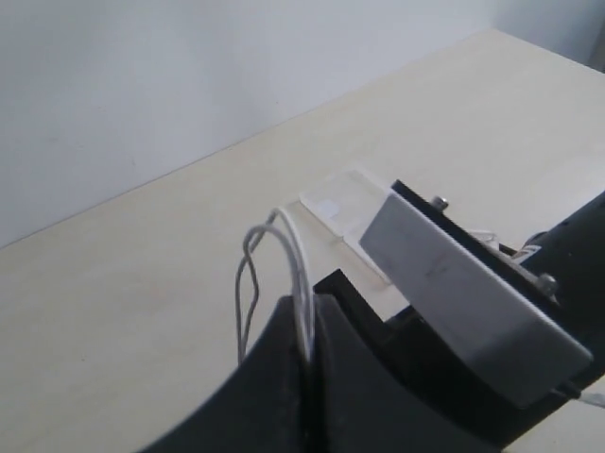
* **pixel [34, 310] or pixel [464, 87] in front:** pixel [34, 310]
* **depth at pixel [362, 226] (inches):** 24.4
* **measured depth of pixel [69, 216] (inches):** 26.0
* **pixel [247, 43] distance to camera (inches):** 25.9
* **pixel [61, 244] depth (from camera) (inches):** 24.7
* **depth to pixel [52, 297] (inches):** 22.4
